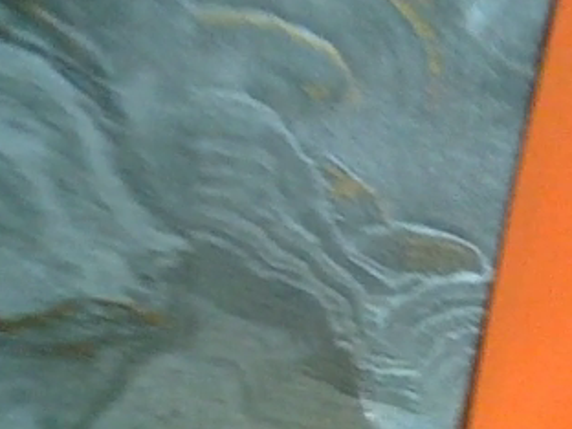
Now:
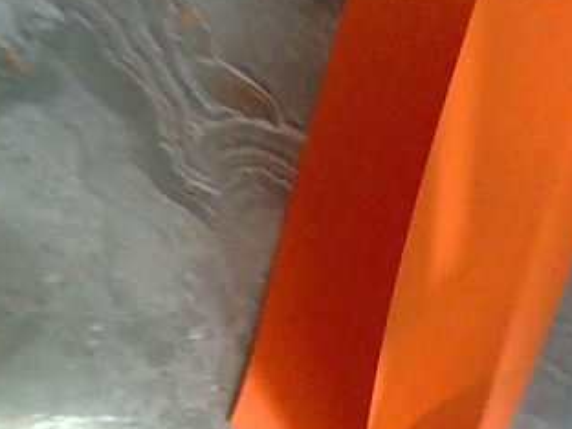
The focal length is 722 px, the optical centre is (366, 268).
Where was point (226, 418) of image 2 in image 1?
out of view
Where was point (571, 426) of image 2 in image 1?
out of view
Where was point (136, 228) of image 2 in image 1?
out of view
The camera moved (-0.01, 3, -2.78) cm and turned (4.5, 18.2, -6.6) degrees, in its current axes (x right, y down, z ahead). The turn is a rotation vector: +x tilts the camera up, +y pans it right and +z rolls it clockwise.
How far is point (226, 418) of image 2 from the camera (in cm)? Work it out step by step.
Same point in image 1: out of view, so can't triangulate
Estimated depth ≈ 12.9 cm
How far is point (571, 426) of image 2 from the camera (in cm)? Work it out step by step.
Same point in image 1: out of view, so can't triangulate
Estimated depth ≈ 23.8 cm
